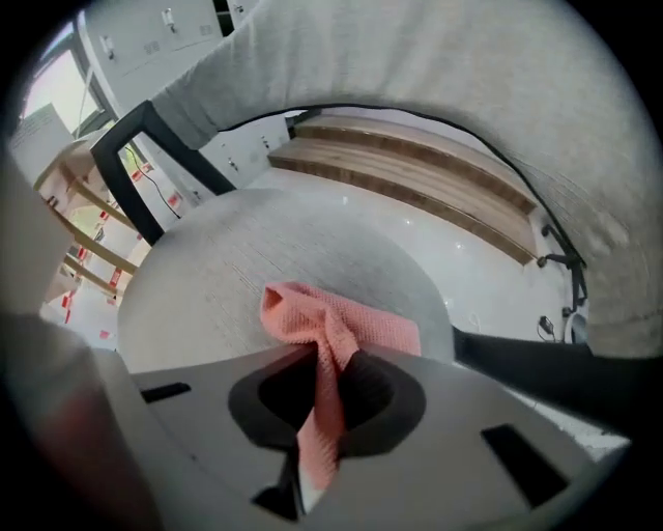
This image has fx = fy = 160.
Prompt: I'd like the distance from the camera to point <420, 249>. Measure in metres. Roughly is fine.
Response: 0.64 m

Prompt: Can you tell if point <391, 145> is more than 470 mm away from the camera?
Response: Yes

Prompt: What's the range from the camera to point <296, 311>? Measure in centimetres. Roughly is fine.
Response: 10 cm

